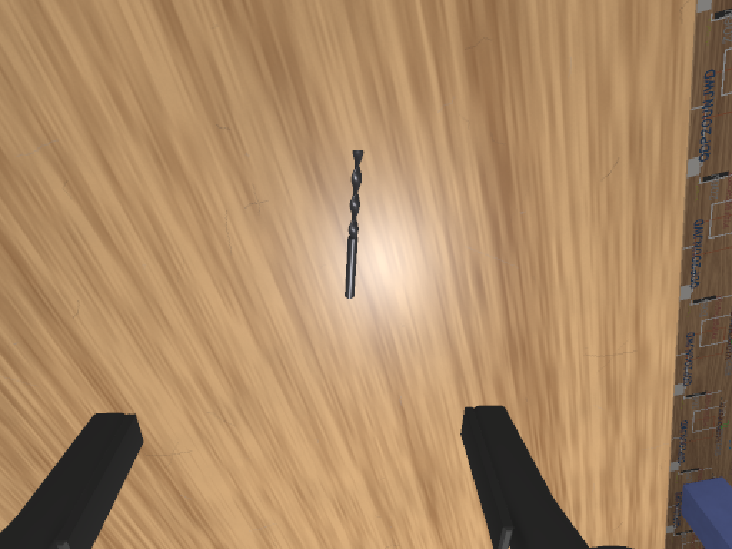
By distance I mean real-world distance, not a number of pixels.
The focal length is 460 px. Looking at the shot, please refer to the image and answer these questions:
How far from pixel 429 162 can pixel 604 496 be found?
0.26m

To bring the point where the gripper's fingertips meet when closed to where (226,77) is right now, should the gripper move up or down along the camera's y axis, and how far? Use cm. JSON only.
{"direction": "up", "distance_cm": 11.2}

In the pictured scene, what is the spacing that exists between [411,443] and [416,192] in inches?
6.10

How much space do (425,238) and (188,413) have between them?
0.17 metres

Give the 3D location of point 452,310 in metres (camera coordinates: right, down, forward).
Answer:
(0.044, 0.018, 0.232)

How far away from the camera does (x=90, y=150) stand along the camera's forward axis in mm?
190

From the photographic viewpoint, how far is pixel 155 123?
0.19m

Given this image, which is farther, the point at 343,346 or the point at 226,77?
the point at 343,346

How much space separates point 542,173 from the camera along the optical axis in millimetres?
201

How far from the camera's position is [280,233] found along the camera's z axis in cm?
21.0

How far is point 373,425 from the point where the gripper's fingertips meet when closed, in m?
0.17

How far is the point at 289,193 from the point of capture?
201mm

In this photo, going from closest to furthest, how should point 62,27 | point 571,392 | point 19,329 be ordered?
point 62,27 < point 19,329 < point 571,392

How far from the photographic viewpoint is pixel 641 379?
0.843ft

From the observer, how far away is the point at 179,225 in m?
0.21

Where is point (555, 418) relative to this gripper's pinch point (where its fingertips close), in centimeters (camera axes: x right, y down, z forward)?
(12.5, 4.9, 16.1)

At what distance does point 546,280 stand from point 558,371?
0.193 ft

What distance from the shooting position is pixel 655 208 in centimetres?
21.0

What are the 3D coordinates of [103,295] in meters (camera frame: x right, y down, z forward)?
(-0.126, 0.010, 0.222)

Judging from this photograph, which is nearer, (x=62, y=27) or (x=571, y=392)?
(x=62, y=27)

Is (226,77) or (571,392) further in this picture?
(571,392)

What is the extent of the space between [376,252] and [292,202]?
0.148 ft

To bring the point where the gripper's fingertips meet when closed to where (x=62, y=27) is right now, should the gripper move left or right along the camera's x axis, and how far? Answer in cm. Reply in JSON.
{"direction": "left", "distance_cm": 9.8}

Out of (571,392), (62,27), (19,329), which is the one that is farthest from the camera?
(571,392)

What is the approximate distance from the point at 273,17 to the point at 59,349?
19.3 centimetres

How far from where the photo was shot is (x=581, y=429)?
0.27 m

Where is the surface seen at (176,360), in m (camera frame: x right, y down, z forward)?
(-0.099, 0.045, 0.241)
